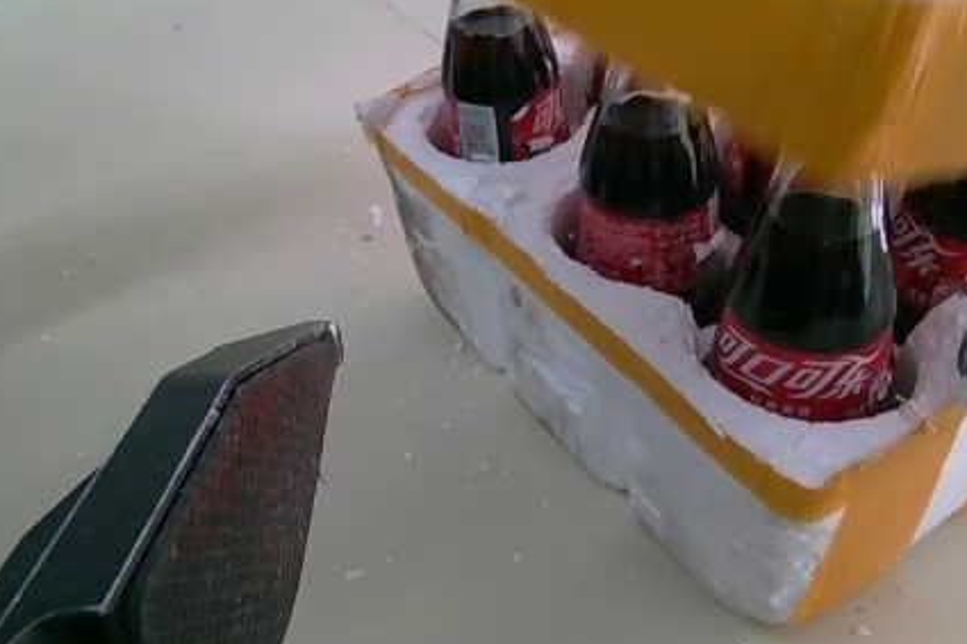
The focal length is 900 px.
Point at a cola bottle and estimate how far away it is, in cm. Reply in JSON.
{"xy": [802, 340], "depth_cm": 24.3}
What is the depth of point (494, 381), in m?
0.400
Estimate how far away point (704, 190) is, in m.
0.293
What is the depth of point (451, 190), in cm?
33.5
